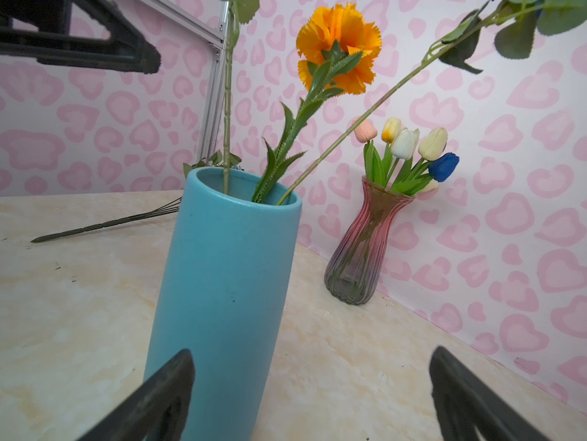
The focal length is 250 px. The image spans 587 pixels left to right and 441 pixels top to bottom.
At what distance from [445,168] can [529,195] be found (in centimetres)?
19.7

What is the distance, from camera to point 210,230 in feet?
0.444

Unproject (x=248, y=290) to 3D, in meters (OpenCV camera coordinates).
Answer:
(-0.025, 0.038, 0.145)

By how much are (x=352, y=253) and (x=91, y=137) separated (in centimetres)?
62.9

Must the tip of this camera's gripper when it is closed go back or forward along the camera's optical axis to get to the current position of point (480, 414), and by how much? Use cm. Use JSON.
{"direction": "back", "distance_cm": 3.1}

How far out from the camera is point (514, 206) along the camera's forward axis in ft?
1.390

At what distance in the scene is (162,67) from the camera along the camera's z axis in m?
0.644

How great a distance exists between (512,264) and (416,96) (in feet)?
1.178

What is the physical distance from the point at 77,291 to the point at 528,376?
2.459 feet

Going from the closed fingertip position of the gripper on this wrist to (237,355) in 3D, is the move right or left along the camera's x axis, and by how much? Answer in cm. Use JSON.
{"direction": "left", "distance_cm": 4.0}

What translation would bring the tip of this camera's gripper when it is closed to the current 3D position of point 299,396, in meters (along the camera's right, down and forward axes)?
(0.002, 0.136, 0.185)

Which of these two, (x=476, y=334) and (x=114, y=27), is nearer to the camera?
(x=114, y=27)

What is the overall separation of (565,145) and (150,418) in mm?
609

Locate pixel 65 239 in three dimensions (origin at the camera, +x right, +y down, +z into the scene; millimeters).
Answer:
(-348, 28, 402)

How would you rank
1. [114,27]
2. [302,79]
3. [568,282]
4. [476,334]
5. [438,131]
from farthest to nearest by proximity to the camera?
[476,334] > [568,282] > [438,131] > [302,79] > [114,27]

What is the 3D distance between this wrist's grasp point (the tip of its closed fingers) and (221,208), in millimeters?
81

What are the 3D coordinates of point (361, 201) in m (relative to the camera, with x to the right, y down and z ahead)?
(0.165, -0.042, 0.580)

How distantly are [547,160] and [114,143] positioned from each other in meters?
0.905

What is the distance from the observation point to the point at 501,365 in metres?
0.426

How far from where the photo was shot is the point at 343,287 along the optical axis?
461 mm

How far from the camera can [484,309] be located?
0.464 metres

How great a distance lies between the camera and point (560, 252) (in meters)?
0.395

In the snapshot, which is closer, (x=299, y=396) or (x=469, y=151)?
(x=299, y=396)

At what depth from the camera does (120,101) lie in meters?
0.606

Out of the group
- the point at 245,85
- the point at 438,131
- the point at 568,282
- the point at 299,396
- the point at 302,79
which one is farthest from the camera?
the point at 245,85

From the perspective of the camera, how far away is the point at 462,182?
18.27 inches
